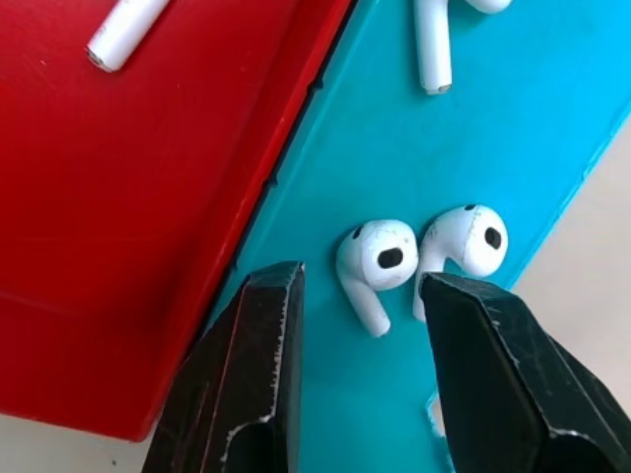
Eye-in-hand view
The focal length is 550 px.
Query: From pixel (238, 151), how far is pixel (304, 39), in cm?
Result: 2.9 centimeters
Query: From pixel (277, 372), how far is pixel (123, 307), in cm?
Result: 7.6 centimeters
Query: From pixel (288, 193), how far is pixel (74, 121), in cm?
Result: 4.5 centimeters
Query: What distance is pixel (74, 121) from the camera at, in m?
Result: 0.110 meters
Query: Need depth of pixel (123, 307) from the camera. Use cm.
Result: 12.9 centimeters
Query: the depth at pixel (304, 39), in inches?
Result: 3.7 inches
